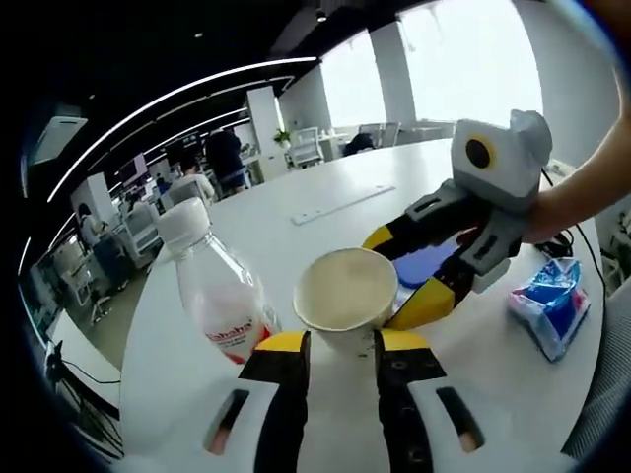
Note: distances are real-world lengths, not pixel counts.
Q: distance between point (376,223) and point (322,369)?
A: roughly 29.0 centimeters
Q: Can you tell me which is farther away, point (376,223) or point (193,218)?
A: point (376,223)
Q: Let me know whether point (444,270) is farther from the camera than 30 centimeters.
A: no
Q: Check whether the distance from the camera to point (338,360) exceeds 40 centimeters.
A: no
Q: the depth at point (340,117)?
A: roughly 369.1 centimeters
Q: How far back from the lens is point (220,101)?
A: roughly 398.9 centimeters
